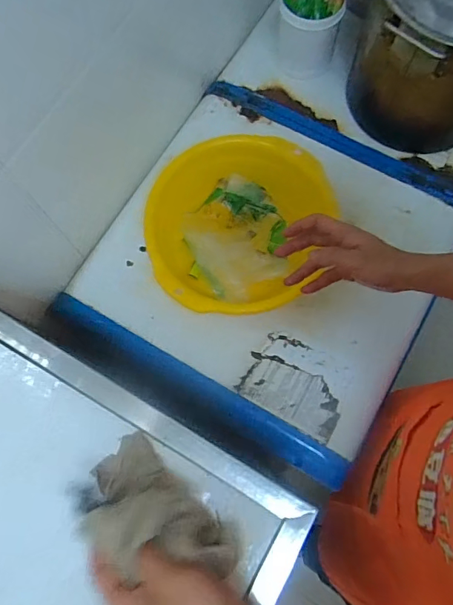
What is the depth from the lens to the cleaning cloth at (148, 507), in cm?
41.4
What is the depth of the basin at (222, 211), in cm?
74.5
